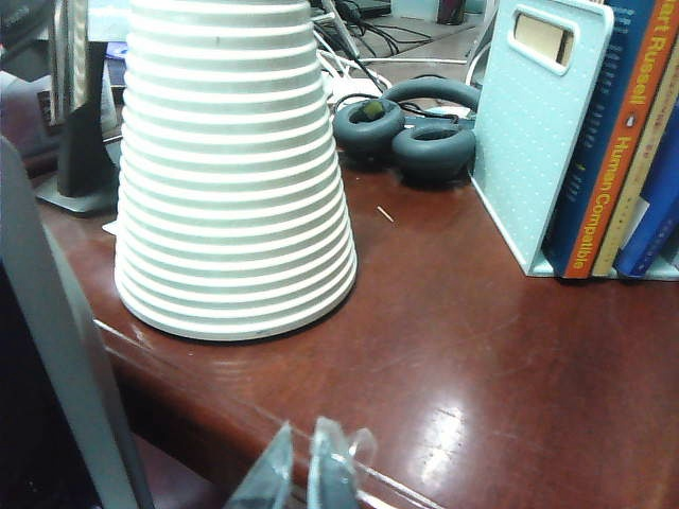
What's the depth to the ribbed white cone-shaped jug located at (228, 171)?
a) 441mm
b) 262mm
b

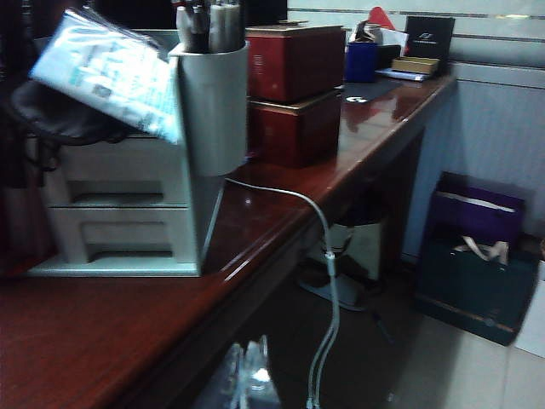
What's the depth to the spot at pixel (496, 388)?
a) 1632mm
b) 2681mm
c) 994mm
c

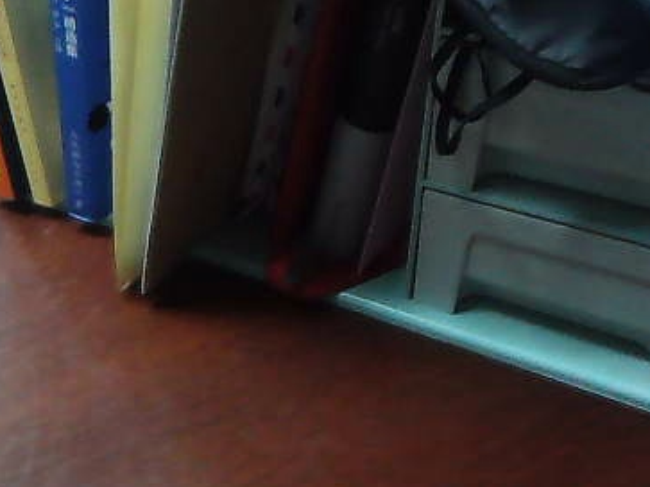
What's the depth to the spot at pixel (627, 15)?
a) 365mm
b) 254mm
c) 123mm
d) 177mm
b

